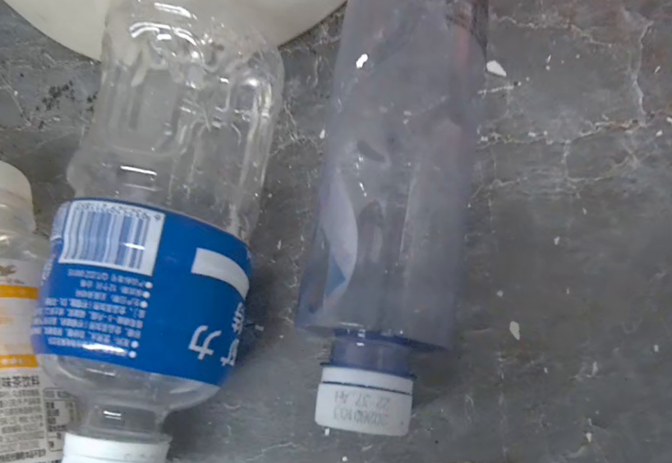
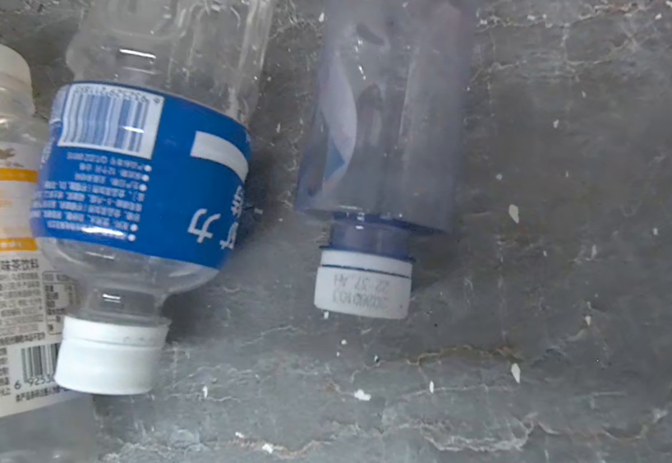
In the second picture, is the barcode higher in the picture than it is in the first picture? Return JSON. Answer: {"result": "yes"}
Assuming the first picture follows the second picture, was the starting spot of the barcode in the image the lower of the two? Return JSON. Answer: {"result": "no"}
